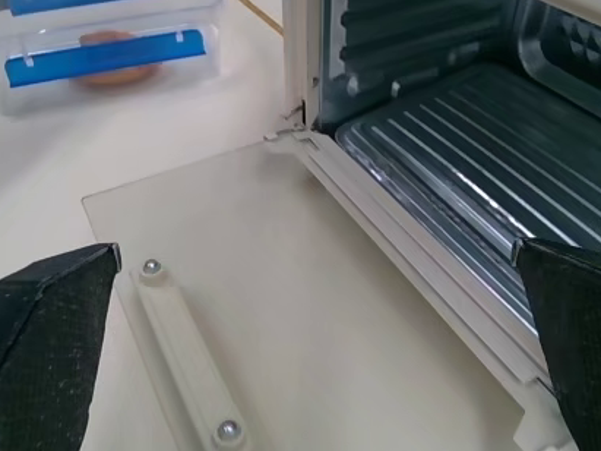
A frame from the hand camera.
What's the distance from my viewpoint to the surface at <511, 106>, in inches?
14.6 in

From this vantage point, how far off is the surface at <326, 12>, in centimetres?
32.3 cm

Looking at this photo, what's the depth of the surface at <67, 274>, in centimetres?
7.7 cm

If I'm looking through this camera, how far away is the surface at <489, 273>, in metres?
0.274 m

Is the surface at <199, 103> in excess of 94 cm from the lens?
nope

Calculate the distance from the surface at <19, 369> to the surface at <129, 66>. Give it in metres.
0.408 m

